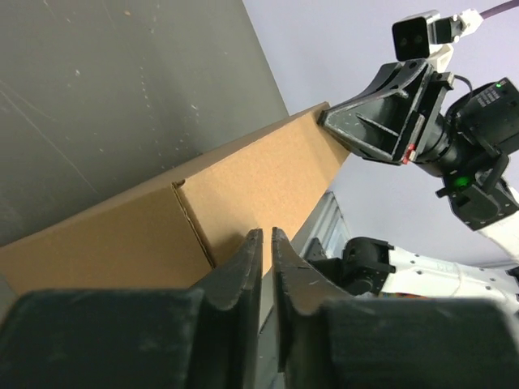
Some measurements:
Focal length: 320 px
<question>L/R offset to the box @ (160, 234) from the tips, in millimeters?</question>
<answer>45 to the left</answer>
